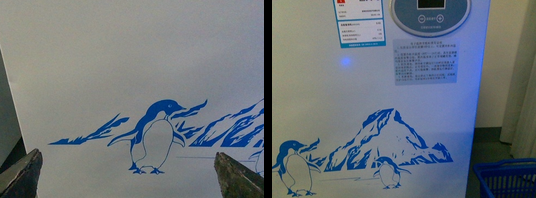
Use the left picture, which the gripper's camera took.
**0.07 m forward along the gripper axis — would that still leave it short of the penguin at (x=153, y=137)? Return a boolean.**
True

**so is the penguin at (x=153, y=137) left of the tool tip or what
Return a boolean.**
False

